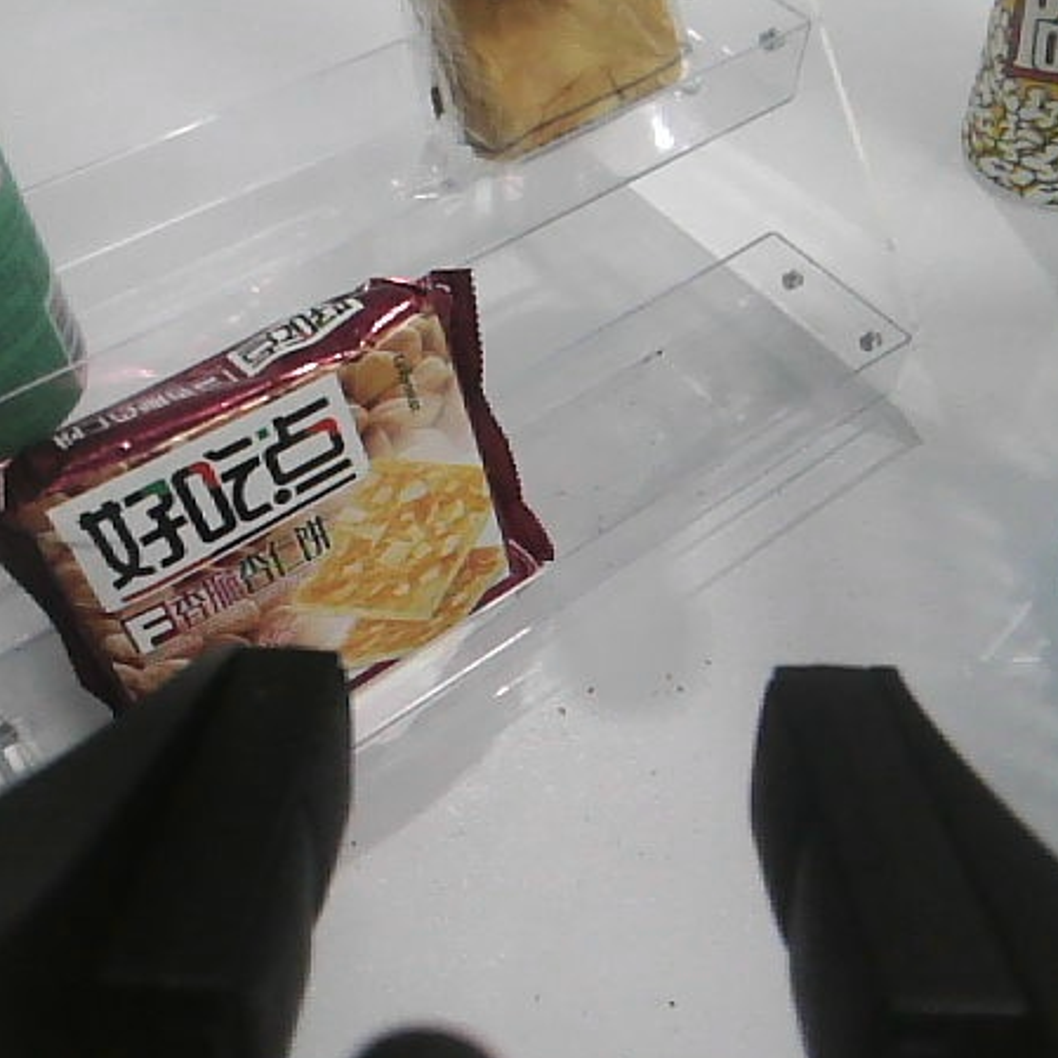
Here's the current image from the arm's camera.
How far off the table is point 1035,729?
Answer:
0.0 inches.
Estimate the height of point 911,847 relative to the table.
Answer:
10.6 inches.
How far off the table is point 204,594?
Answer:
3.4 inches.
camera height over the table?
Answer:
14.0 inches.
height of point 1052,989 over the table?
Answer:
10.9 inches.
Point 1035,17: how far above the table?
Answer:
3.5 inches.
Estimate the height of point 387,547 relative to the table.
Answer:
2.6 inches.
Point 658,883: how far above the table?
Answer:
0.0 inches.
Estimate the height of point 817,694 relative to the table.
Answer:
10.1 inches.
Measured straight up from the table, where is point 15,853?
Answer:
10.9 inches.
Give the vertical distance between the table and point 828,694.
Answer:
10.1 inches.
